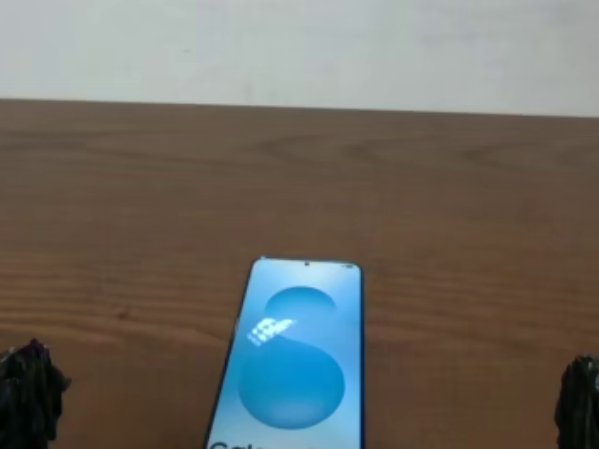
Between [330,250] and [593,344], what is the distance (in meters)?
0.175

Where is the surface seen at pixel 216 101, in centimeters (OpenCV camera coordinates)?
(-9.1, -13.6, 60.5)

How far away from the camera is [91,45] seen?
571 millimetres

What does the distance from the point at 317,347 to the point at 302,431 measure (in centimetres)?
5.3

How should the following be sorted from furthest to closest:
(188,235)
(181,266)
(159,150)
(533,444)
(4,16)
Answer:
(4,16)
(159,150)
(188,235)
(181,266)
(533,444)

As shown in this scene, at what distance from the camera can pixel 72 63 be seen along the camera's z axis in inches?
22.96

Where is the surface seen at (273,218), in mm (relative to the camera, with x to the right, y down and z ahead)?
(-20, -5, 428)

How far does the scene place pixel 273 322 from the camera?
1.071 feet

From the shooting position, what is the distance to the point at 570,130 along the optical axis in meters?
0.580

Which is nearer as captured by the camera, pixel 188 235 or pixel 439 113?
pixel 188 235

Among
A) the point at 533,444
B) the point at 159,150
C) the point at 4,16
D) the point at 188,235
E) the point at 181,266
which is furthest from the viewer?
the point at 4,16

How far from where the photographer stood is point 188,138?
1.766 ft

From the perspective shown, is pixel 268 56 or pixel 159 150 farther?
pixel 268 56

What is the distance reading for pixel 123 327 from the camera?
1.089 ft

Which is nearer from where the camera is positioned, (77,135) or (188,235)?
(188,235)

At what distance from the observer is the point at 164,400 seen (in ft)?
0.956

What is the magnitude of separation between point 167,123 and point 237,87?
87 millimetres

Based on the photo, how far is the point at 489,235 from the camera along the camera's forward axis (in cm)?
41.9

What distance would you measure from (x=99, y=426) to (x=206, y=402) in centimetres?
5.3

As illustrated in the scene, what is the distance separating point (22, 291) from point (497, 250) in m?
0.324

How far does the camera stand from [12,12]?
0.555m

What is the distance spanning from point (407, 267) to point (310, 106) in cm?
28.4

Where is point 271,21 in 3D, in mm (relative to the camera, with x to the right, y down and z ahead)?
(-29, -209, 556)
